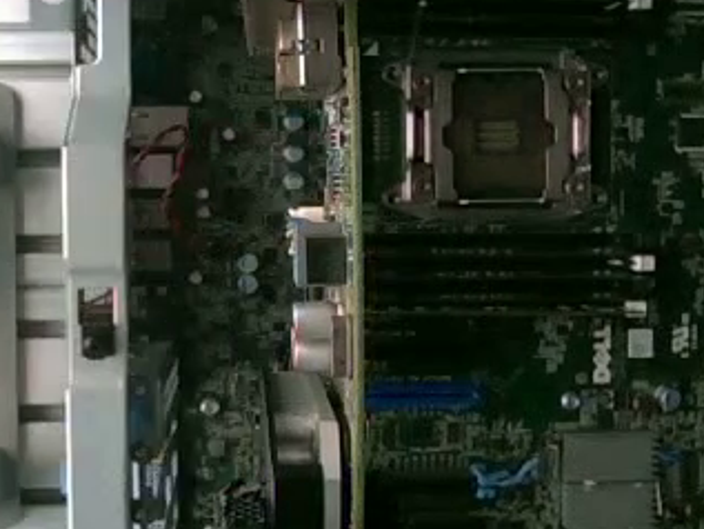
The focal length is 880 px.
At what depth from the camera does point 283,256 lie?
0.39m

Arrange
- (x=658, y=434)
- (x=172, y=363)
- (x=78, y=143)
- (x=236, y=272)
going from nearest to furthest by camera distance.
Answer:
(x=78, y=143) → (x=172, y=363) → (x=236, y=272) → (x=658, y=434)

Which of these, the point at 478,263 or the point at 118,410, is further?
the point at 478,263

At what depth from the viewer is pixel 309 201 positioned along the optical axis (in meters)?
0.39

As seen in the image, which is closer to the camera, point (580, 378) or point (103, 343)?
point (103, 343)

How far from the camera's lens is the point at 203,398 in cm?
39.0

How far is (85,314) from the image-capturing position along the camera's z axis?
23.7cm

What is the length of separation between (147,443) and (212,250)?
125mm

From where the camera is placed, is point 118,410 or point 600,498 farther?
point 600,498

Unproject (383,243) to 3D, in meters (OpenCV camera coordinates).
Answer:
(0.013, -0.009, 0.396)

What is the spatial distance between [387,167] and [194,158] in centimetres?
8.6

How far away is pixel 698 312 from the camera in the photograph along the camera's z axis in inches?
16.43

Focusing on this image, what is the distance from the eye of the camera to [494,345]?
15.97 inches

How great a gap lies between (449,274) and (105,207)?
19.9cm

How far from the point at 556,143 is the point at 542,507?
0.17m

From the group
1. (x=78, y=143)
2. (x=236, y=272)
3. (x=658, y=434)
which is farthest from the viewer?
(x=658, y=434)

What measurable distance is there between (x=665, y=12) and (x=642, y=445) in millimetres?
198

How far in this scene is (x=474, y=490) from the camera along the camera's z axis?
0.40m

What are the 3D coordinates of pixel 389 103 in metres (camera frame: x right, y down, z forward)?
(0.016, -0.072, 0.394)

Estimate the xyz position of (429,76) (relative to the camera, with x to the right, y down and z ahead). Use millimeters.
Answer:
(34, -84, 394)

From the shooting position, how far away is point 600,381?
1.353 feet

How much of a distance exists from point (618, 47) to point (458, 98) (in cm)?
7.8

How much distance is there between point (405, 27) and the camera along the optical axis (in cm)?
39.3
